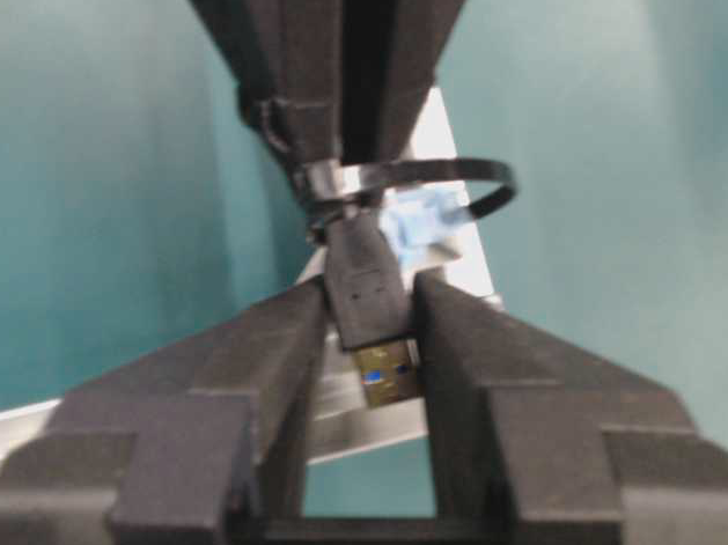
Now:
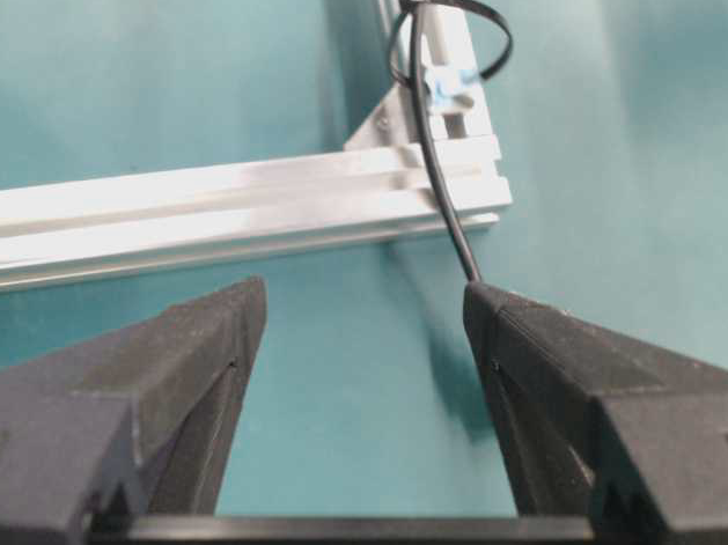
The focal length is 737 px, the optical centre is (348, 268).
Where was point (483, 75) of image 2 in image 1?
[474, 211]
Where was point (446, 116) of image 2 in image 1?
[417, 270]
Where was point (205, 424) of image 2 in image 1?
on the gripper
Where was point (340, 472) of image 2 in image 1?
out of view
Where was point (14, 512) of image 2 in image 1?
on the gripper
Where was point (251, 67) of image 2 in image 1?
[125, 187]
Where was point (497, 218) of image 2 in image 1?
hidden
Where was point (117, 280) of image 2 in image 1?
out of view
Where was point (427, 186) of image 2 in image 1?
hidden
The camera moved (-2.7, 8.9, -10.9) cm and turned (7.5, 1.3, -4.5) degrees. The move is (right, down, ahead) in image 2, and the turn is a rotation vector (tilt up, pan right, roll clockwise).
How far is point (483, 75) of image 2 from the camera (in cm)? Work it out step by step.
Same point in image 1: (474, 211)
Lens distortion: small
Corrected for the turn = (474, 211) rotated by (-7.5, -1.3, 4.5) degrees = (457, 317)
Parallax in y = 317 − 75 = 242 px
Pixels from centre = 317 − 268 = 49 px
Depth = (focal length × move down − pixels from centre × move ahead) ÷ parallax = (737 × 8.9 − 49 × (-10.9)) ÷ 242 = (6559.3 − (-534.1)) ÷ 242 = 7093.4 ÷ 242 = 29.3 cm
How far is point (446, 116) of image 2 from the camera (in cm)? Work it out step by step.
Same point in image 1: (417, 270)
Lens distortion: small
Corrected for the turn = (417, 270) rotated by (-7.5, -1.3, 4.5) degrees = (397, 372)
Parallax in y = 372 − 116 = 256 px
Pixels from centre = 372 − 268 = 104 px
Depth = (focal length × move down − pixels from centre × move ahead) ÷ parallax = (737 × 8.9 − 104 × (-10.9)) ÷ 256 = (6559.3 − (-1133.6)) ÷ 256 = 7692.9 ÷ 256 = 30.1 cm
